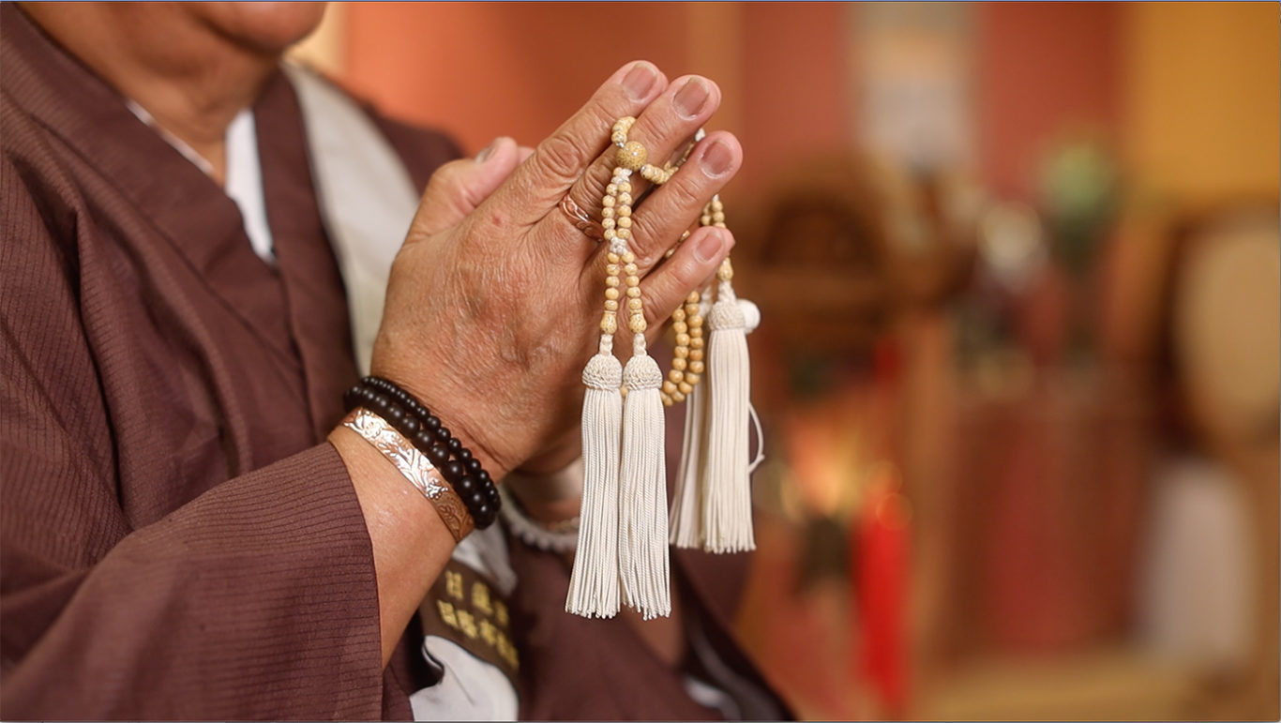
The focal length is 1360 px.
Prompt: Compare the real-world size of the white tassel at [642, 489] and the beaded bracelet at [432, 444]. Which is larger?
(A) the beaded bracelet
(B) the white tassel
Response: (B)

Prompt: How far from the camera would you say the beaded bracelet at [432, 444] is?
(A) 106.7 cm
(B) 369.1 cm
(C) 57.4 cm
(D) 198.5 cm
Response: (C)

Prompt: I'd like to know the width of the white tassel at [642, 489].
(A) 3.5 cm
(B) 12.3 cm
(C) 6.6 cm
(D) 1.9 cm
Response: (D)

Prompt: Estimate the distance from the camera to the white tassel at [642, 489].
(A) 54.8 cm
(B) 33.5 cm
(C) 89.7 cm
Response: (A)

